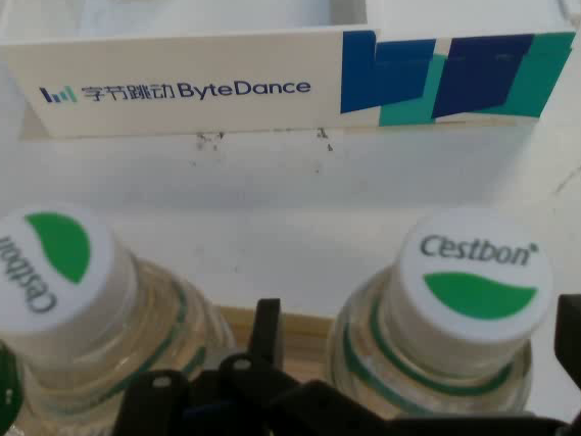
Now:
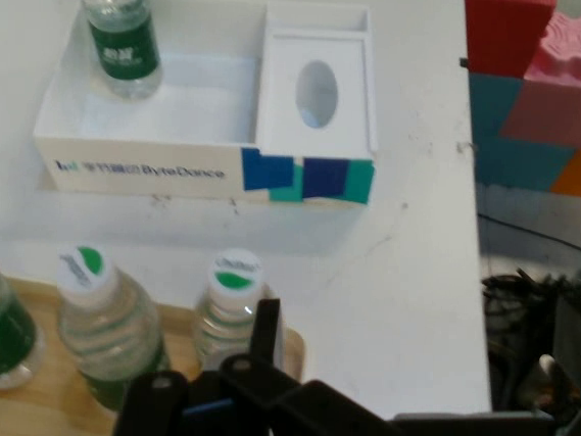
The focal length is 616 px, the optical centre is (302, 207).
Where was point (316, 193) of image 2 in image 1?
[456, 107]
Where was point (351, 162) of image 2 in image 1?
[535, 41]
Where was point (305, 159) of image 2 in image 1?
[455, 43]
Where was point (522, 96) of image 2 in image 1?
out of view
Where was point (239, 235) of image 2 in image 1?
[340, 184]
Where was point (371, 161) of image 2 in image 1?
[570, 36]
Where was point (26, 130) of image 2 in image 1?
out of view
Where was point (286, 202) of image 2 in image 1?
[406, 126]
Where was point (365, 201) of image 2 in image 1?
[538, 113]
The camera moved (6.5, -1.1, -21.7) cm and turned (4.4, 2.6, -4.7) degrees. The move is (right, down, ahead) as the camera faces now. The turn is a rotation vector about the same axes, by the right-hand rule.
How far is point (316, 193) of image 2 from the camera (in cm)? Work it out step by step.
In image 1: (456, 107)
Lens distortion: small
With the camera's turn undone = (456, 107) rotated by (-4.4, -2.6, 4.7) degrees = (431, 167)
Disparity in x = 431 − 316 = 115 px
Pixels from centre = 431 − 302 = 129 px
Depth = (focal length × move right − pixels from centre × move ahead) / disparity = (616 × 6.5 − 129 × (-21.7)) / 115 = (4004 − (-2799.3)) / 115 = 6803.3 / 115 = 59.2 cm
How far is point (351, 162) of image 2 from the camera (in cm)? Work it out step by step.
In image 1: (535, 41)
Lens distortion: small
With the camera's turn undone = (535, 41) rotated by (-4.4, -2.6, 4.7) degrees = (511, 111)
Disparity in x = 511 − 351 = 160 px
Pixels from centre = 511 − 302 = 209 px
Depth = (focal length × move right − pixels from centre × move ahead) / disparity = (616 × 6.5 − 209 × (-21.7)) / 160 = (4004 − (-4535.3)) / 160 = 8539.3 / 160 = 53.4 cm
